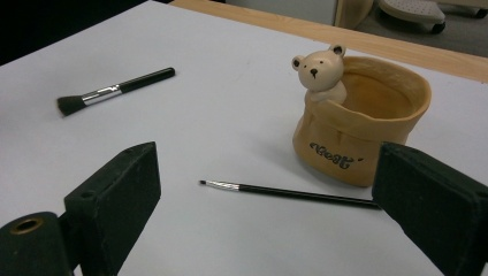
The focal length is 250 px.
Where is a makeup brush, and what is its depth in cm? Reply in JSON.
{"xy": [71, 104], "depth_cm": 30.0}
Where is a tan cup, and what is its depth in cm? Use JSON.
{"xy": [341, 132], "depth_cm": 16.7}
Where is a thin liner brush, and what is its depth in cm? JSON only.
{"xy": [234, 186], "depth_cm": 21.2}
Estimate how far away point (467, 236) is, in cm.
6.1
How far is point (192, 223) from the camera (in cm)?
19.5
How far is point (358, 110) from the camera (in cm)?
21.7
